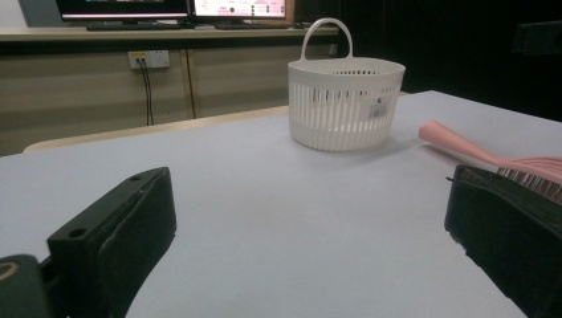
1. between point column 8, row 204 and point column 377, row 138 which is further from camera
Point column 377, row 138
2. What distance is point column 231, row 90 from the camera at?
156.6 centimeters
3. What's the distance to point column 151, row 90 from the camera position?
136.0 centimeters
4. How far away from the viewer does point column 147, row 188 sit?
7.4 centimeters
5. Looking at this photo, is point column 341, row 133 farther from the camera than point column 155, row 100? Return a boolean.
False
